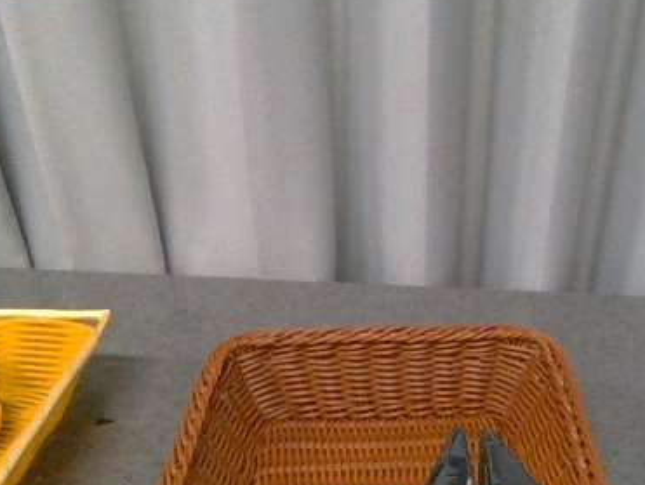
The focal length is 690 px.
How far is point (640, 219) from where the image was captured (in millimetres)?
631

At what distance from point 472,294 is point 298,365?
24.0 centimetres

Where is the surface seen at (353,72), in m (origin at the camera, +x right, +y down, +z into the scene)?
(0.028, -0.147, 0.612)

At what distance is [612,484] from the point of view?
0.430 metres

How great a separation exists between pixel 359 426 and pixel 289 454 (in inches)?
2.07

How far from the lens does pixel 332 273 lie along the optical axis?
2.277 feet

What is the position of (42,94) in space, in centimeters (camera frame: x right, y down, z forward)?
(-23.3, -12.3, 61.6)

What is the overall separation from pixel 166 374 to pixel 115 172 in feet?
0.648

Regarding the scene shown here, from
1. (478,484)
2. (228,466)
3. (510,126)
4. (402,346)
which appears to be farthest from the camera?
(510,126)

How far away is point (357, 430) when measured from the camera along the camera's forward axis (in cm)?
47.8

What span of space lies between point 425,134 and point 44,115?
0.326 meters

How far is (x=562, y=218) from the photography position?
630 mm

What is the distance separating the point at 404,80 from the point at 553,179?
16.1cm

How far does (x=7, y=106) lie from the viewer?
2.184 feet

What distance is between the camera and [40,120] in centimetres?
62.8

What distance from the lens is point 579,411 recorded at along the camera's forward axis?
40.3 cm

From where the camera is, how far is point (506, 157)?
63.1 cm

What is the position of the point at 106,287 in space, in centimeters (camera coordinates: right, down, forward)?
(-21.0, 4.5, 70.4)

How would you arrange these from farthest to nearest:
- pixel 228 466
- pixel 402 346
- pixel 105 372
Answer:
1. pixel 105 372
2. pixel 402 346
3. pixel 228 466

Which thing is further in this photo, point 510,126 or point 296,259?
point 296,259

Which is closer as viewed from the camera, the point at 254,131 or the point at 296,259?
the point at 254,131

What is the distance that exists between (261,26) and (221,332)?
25.9cm

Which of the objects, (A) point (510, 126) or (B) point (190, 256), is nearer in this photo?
(A) point (510, 126)
